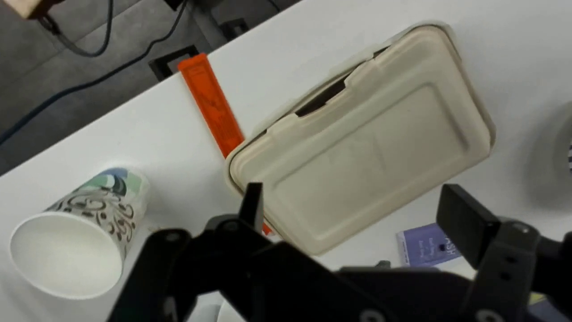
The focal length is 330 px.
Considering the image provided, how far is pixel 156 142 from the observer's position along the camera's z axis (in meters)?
0.355

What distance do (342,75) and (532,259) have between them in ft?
0.853

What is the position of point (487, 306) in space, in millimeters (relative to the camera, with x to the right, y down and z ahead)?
(44, 32, 72)

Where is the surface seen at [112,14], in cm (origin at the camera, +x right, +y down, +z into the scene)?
(-61.0, -51.2, 114.0)

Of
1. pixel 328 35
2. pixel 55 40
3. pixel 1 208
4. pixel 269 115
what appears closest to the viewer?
pixel 328 35

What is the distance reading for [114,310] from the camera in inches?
3.15

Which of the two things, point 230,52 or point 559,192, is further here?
point 559,192

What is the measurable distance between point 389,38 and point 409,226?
226 mm

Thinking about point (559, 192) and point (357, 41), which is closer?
point (357, 41)

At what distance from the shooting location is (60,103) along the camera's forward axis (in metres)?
1.268

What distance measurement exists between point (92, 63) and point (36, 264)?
1.159 metres

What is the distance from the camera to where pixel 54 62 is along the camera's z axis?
1.207 metres

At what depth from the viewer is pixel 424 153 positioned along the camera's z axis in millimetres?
280

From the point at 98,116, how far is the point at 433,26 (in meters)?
1.315

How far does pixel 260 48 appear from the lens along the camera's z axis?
0.318 m

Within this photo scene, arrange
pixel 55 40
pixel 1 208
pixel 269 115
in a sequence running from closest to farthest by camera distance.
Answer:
1. pixel 269 115
2. pixel 1 208
3. pixel 55 40

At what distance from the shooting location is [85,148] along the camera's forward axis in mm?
356

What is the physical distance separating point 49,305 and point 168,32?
0.985 m

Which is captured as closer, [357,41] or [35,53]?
[357,41]

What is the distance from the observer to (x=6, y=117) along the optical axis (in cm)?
128.5

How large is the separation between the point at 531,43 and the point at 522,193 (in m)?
0.173

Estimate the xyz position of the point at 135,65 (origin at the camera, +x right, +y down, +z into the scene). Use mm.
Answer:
(-568, -357, 1220)

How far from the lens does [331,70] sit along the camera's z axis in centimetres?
32.7
